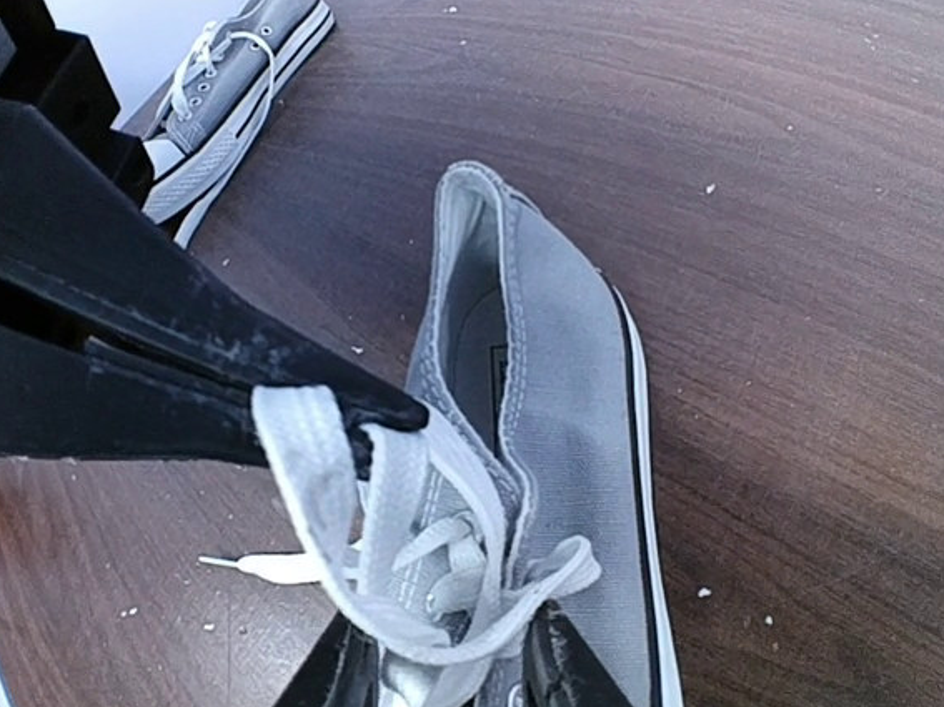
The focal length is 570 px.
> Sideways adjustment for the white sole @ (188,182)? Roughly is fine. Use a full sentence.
The left-right offset of the white sole @ (188,182) with respect to the end effector is 16 cm to the left.
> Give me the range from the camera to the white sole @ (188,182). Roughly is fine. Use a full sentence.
Measured from the camera, the white sole @ (188,182) is 33 cm away.
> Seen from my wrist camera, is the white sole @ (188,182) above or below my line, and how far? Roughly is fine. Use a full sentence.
Seen from the wrist camera, the white sole @ (188,182) sits off the gripper axis vertically, at 4 cm up.
